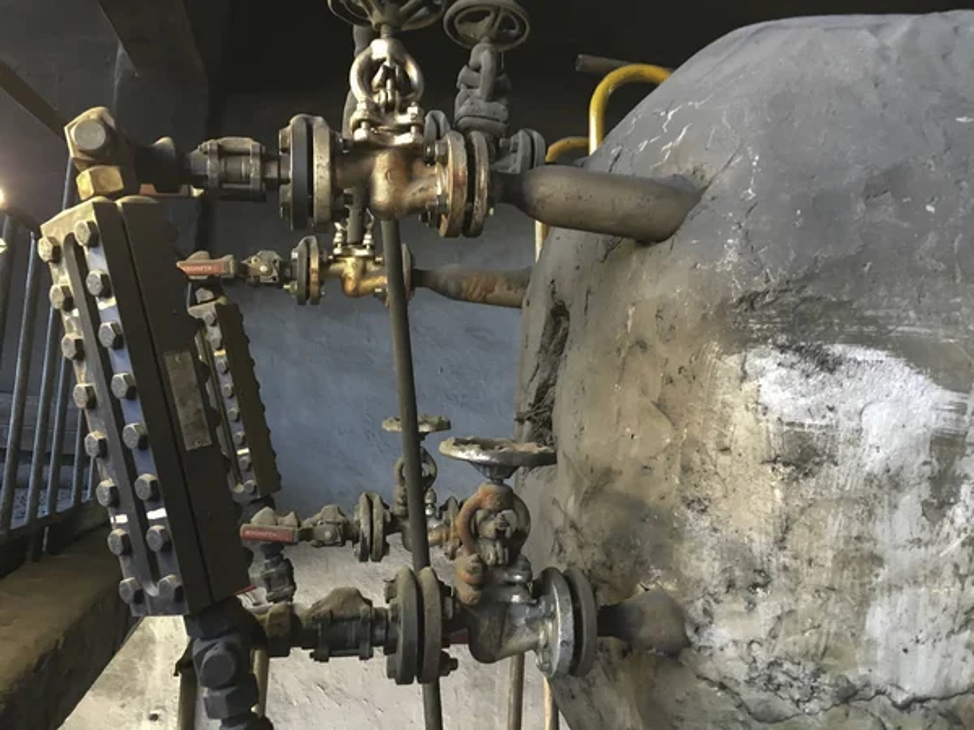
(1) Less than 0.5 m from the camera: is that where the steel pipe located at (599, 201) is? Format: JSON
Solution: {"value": false}
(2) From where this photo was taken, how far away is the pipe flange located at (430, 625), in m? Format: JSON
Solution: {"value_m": 1.027}
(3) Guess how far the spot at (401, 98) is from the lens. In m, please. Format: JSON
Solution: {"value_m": 1.066}
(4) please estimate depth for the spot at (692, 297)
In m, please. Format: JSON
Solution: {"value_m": 1.043}
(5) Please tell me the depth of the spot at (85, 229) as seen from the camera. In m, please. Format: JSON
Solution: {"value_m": 0.977}
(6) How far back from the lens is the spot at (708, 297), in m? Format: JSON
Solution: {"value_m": 1.035}
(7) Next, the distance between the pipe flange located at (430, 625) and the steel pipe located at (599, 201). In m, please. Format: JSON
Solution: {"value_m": 0.445}
